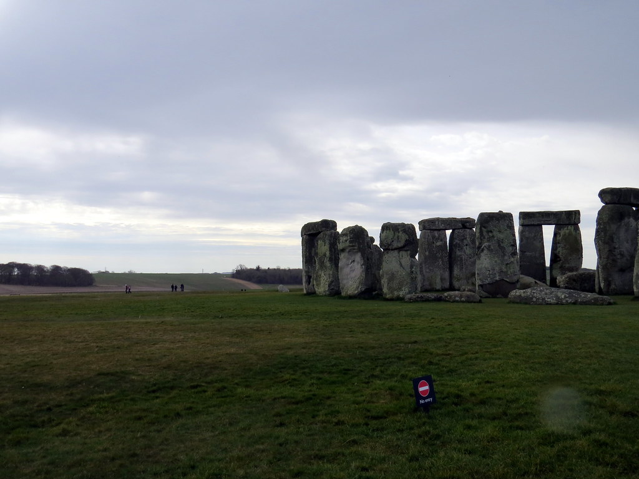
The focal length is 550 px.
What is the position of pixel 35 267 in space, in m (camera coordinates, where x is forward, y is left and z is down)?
(52.72, 27.37, 2.68)

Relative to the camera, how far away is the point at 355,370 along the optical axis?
30.4ft

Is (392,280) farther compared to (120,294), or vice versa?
(120,294)

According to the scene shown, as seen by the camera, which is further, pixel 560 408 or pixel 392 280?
pixel 392 280

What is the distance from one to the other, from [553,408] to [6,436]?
6828 millimetres

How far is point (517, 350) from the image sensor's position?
9.88m

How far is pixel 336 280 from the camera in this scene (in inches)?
971

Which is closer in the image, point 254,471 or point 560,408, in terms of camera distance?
point 254,471

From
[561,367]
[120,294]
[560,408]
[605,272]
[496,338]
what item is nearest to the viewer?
[560,408]

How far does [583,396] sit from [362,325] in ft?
23.2

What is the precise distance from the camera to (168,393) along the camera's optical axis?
8.39 m

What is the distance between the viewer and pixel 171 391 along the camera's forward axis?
8.46m

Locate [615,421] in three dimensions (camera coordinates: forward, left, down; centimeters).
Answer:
(622, -337, 207)

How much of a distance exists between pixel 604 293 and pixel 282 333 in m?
14.0

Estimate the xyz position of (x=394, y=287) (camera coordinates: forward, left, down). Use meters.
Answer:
(20.84, -2.87, 1.85)

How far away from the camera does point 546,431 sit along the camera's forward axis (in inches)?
238

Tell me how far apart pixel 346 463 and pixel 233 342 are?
653 cm

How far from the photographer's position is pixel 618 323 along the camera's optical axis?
12.5 metres

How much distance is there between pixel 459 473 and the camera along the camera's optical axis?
522cm

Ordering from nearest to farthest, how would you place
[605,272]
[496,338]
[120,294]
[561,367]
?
[561,367] < [496,338] < [605,272] < [120,294]

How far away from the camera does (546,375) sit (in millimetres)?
8203

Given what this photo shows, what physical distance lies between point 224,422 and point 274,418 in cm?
66

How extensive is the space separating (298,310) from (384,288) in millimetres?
4620
